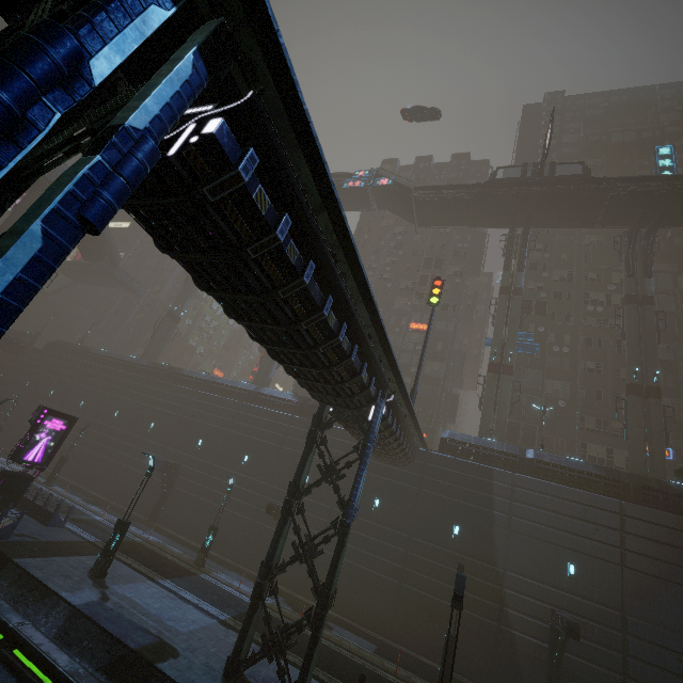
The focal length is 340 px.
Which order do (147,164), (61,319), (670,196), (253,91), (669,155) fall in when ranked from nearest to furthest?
(147,164)
(253,91)
(670,196)
(669,155)
(61,319)

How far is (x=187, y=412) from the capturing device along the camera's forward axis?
113ft

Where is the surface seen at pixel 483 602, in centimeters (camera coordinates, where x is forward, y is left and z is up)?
(2083, -869, -1591)

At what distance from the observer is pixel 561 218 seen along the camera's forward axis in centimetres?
3469

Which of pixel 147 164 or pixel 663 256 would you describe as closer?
pixel 147 164

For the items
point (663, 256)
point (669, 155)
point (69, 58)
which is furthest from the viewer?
point (663, 256)

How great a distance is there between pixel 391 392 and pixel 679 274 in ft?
138

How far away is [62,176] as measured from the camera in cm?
356

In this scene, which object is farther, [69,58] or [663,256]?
[663,256]

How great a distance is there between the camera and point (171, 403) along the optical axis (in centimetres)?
3556

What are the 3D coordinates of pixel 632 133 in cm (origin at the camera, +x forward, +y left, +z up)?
(4784, -4074, 2908)

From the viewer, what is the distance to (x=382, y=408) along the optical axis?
15.4 m

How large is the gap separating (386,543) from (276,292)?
2275 cm

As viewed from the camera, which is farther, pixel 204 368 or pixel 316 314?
pixel 204 368

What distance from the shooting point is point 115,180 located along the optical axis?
12.4ft

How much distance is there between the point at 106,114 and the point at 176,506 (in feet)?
107

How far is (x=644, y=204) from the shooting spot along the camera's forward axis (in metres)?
31.0

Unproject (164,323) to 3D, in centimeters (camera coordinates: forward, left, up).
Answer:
(4688, 2424, 242)

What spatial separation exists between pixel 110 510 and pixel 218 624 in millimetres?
18797

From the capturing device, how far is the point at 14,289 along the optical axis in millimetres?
3143

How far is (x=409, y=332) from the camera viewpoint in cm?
4288

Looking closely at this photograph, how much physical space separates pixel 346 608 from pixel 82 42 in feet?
94.1

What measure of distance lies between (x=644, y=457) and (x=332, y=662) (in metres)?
25.7
